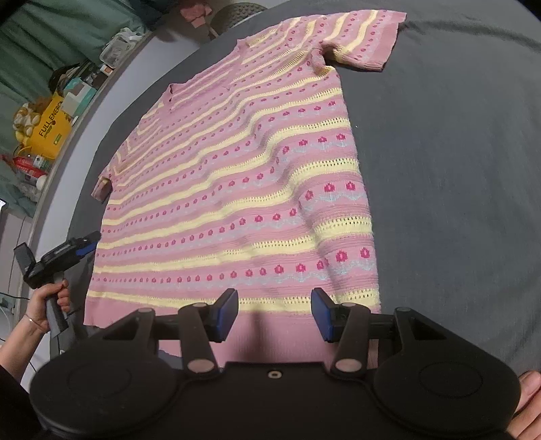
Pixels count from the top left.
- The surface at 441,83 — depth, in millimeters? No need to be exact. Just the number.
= 177
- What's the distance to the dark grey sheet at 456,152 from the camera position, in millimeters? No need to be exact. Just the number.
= 156
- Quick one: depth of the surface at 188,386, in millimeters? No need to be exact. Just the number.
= 50
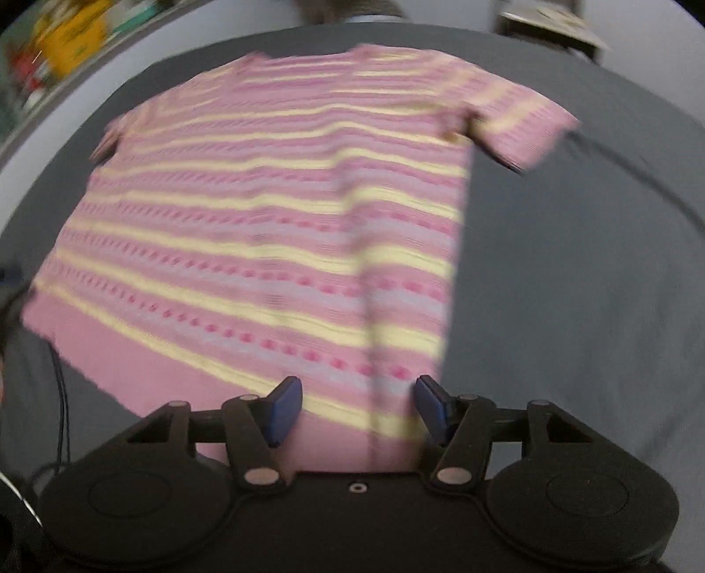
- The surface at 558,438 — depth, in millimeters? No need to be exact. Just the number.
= 75
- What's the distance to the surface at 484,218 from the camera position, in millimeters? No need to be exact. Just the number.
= 242
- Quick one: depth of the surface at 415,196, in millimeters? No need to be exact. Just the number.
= 243
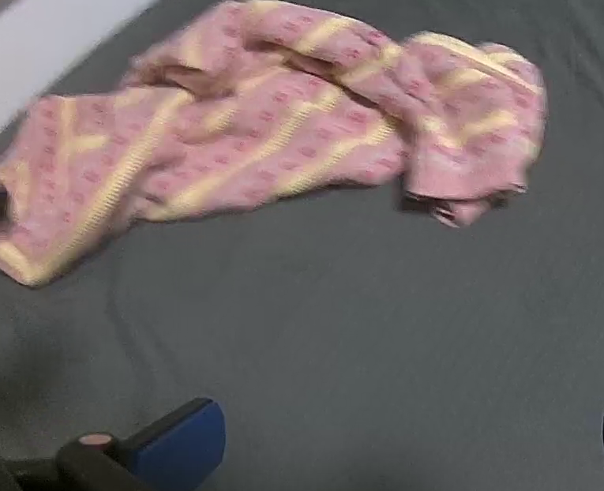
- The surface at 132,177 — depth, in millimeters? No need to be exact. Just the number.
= 410
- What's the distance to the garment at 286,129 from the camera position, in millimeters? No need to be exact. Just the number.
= 431
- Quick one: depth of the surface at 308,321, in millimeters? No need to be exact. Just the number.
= 366
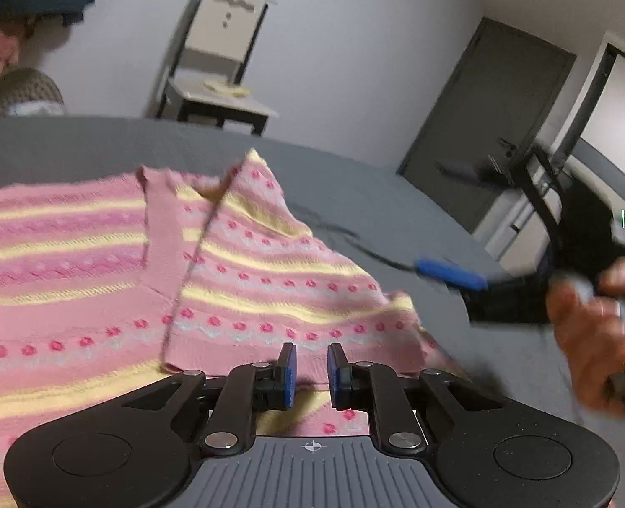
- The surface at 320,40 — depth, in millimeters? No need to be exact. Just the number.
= 1475
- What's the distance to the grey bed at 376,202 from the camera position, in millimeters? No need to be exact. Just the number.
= 485
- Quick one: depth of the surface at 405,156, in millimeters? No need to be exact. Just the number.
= 2541
